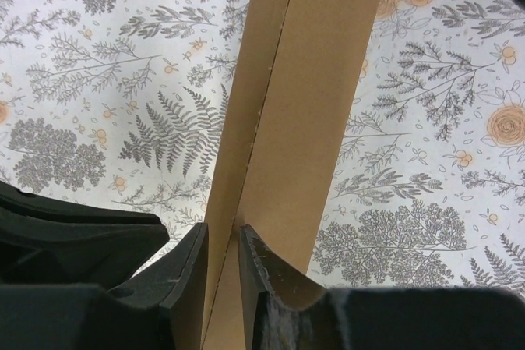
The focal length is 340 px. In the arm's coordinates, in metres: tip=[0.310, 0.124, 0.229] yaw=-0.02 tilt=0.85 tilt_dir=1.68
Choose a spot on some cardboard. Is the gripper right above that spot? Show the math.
Cardboard: at (304, 40)
Spot straight below the gripper: (224, 230)
Offset right in the picture ≈ 0.035 m
Offset up in the picture ≈ 0.082 m
Picture right, in the arm's axes = (cos(yaw), sin(yaw)) = (cos(-0.02), sin(-0.02)) = (1.000, -0.020)
Picture up, in the arm's axes = (-sin(yaw), cos(yaw)) = (0.020, 1.000)
Move = offset right × picture right + offset up × picture up = 0.035 × (1.000, -0.020) + 0.082 × (0.020, 1.000) = (0.037, 0.081) m
Target = tip + move = (0.310, 0.124) + (0.037, 0.081) = (0.347, 0.205) m
Distance to move = √(0.037² + 0.081²) = 0.089 m
Lined up (within 0.02 m)? 0.089 ≥ 0.02, so no
